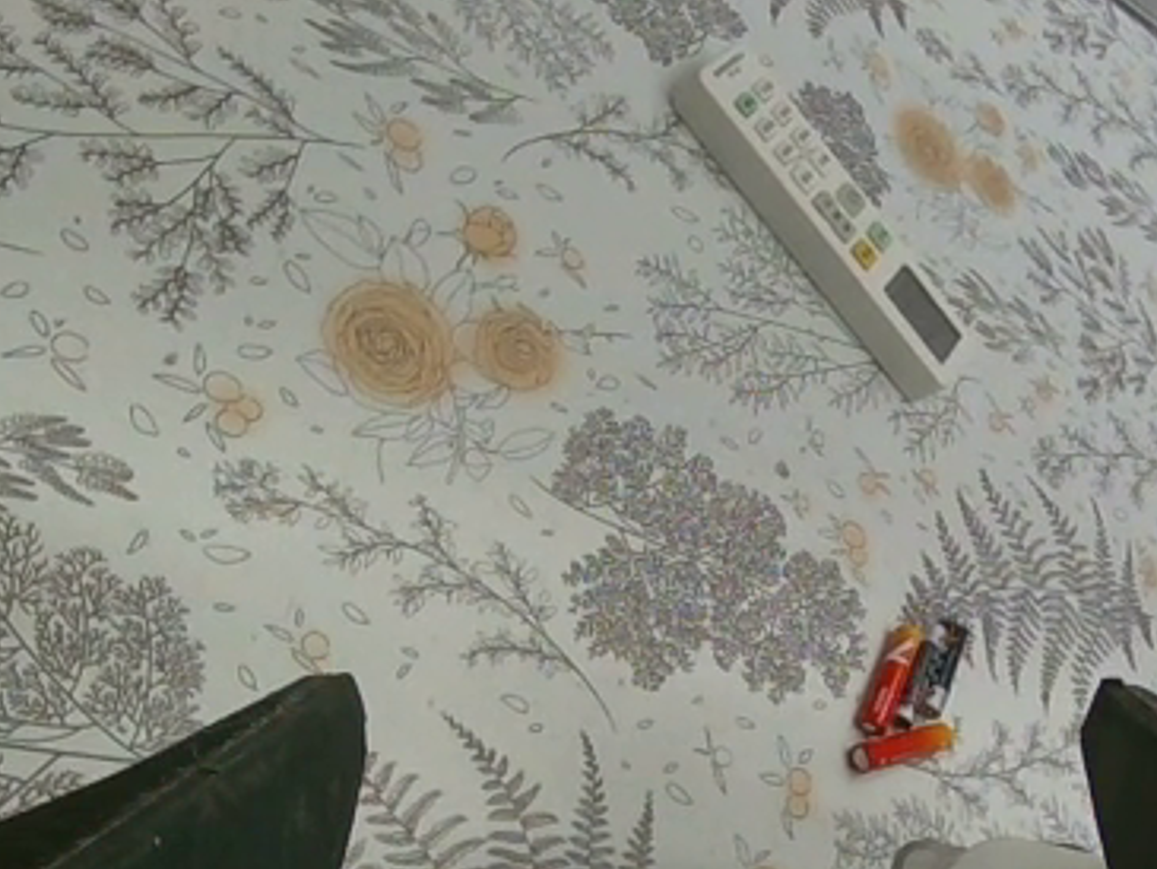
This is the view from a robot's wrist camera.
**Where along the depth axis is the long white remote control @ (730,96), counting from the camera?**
44.7 centimeters.

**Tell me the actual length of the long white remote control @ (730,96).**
14.6 centimeters.

